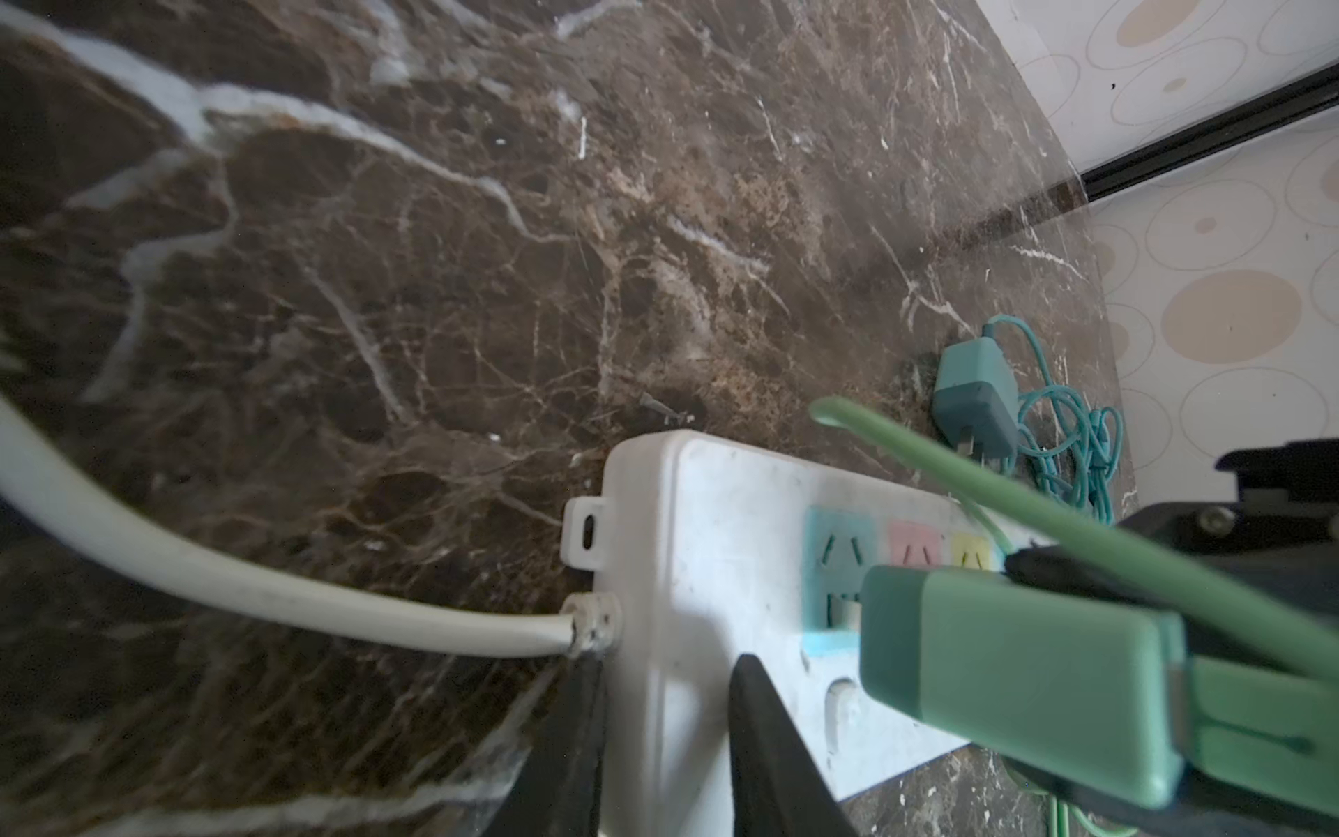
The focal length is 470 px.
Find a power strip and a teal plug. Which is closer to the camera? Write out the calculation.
Power strip: at (722, 533), depth: about 10.1 cm
Teal plug: at (973, 408), depth: about 22.4 cm
Comparison: 10.1 < 22.4
Closer to the camera: power strip
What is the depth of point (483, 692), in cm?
9.6
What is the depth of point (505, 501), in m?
0.104
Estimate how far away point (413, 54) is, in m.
0.106
